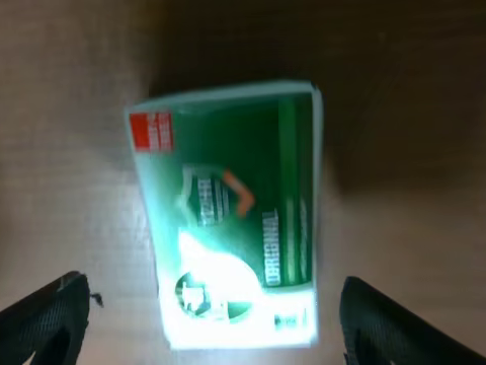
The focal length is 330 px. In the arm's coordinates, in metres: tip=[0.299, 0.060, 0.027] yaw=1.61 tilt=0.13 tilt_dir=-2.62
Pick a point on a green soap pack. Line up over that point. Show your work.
Green soap pack: at (226, 142)
Going straight down, the gripper lands at: (211, 286)
Offset right in the picture ≈ 0.004 m
Offset up in the picture ≈ 0.045 m
Picture right, in the arm's axes = (cos(yaw), sin(yaw)) = (cos(1.61), sin(1.61)) = (-0.039, 0.999)
Picture up, in the arm's axes = (-sin(yaw), cos(yaw)) = (-0.999, -0.039)
Move = offset right * picture right + offset up * picture up = 0.004 * (-0.039, 0.999) + 0.045 * (-0.999, -0.039) = (-0.045, 0.002) m
New position = tip + move = (0.299, 0.060) + (-0.045, 0.002) = (0.254, 0.062) m
Distance to move = sqrt((-0.045)^2 + 0.002^2) = 0.045 m
Lined up before the move (within 0.02 m)? 0.045 >= 0.02, so no
